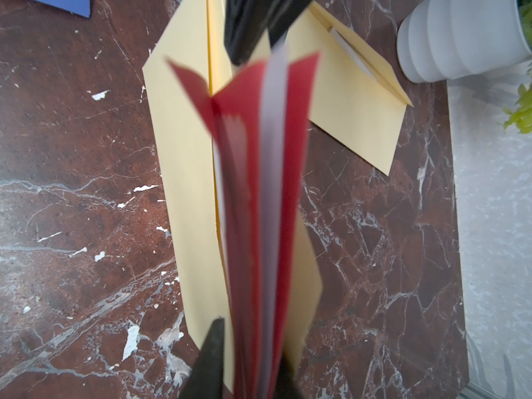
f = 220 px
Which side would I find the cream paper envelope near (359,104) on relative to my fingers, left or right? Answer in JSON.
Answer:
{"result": "right"}
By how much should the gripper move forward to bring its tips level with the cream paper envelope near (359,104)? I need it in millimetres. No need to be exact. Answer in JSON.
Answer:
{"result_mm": 255}
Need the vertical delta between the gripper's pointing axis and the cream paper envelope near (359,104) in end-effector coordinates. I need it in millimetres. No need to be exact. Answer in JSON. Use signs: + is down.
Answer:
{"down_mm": -63}
